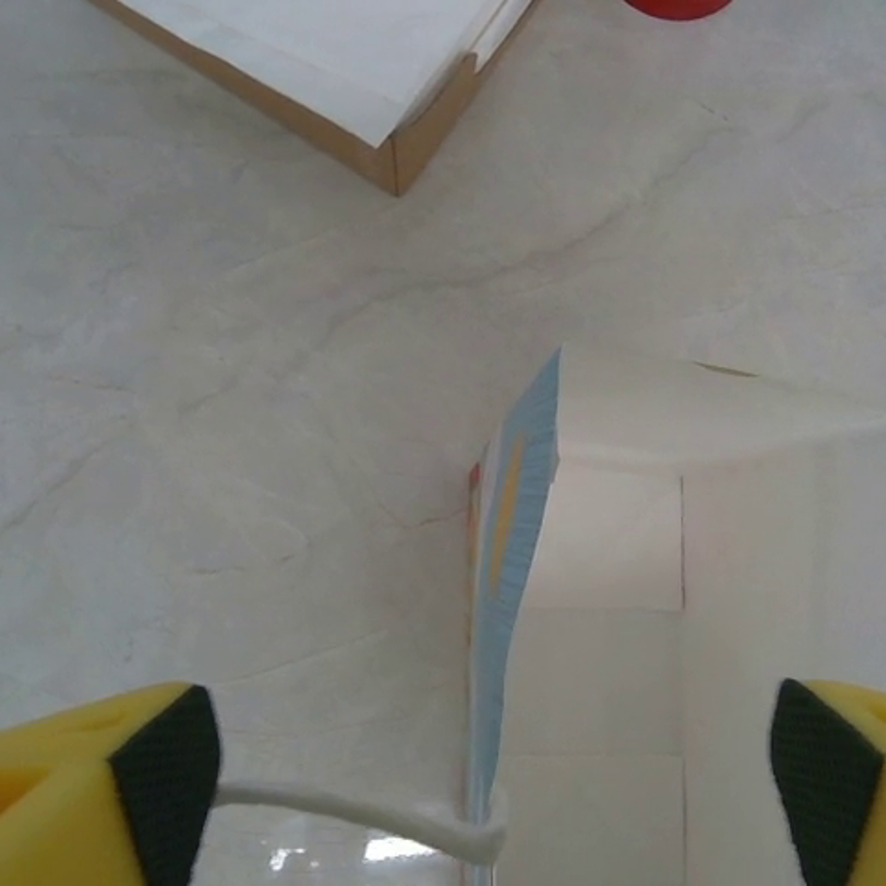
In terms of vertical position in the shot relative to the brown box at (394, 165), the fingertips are further down.
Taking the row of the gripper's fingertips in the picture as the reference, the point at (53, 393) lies above it.
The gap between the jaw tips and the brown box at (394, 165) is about 12.3in.
